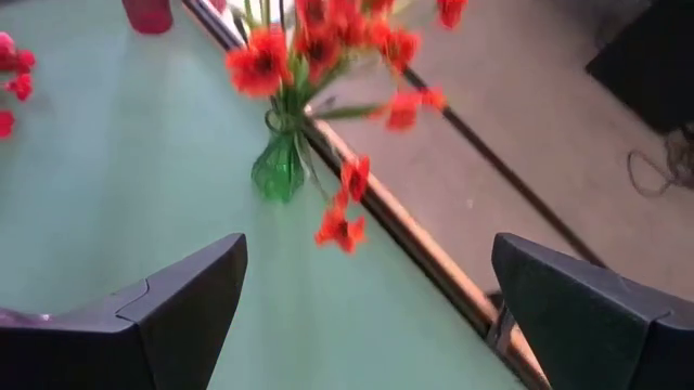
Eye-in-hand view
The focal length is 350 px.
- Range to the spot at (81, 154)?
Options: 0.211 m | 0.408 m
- 0.408 m
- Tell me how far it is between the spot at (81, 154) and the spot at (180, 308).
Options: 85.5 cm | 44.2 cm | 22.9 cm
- 44.2 cm
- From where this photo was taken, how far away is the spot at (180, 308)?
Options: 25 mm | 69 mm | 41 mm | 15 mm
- 69 mm
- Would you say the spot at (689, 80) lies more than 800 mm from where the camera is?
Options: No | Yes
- Yes
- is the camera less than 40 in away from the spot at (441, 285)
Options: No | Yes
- Yes
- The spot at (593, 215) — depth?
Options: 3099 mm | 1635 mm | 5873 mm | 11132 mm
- 1635 mm
